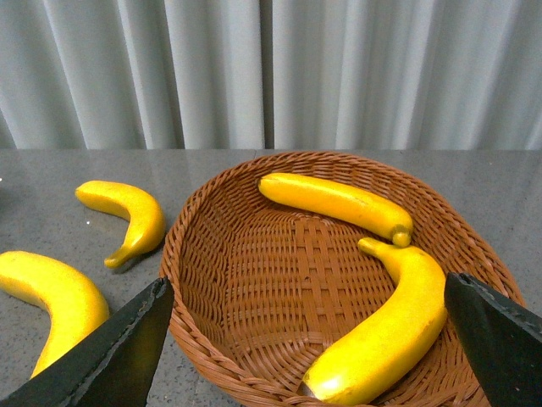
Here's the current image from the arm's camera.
Q1. Using depth, how far is the spot at (x=7, y=150) from the spot at (x=339, y=337)? In cm, please.
A1. 74.2

Q2. how about the spot at (x=339, y=337), is it farther than 50 centimeters from the camera
A2. No

Q3. Less than 100 centimeters between the lens and the spot at (x=492, y=164)?
A3. Yes

Q4. Nearer to camera: the spot at (x=7, y=150), or the spot at (x=114, y=369)?
A4. spot at (x=114, y=369)

Q5. I'm trying to figure out if the spot at (x=39, y=184) or the spot at (x=306, y=244) is closer to the camera. Which?
A5. spot at (x=306, y=244)

